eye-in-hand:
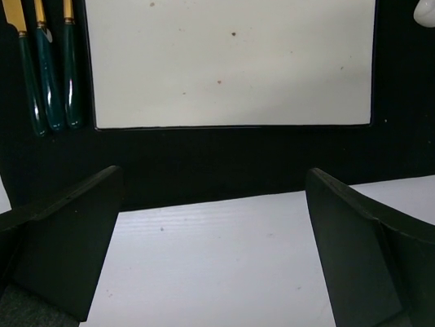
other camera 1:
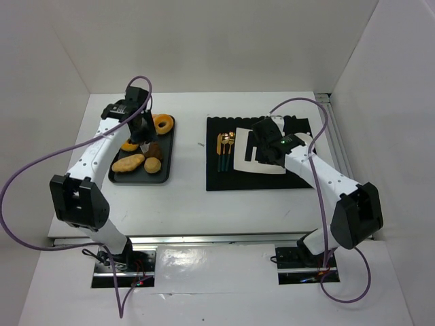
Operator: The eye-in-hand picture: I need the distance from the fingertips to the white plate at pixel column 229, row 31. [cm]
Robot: I'd put it at 13.2 cm.
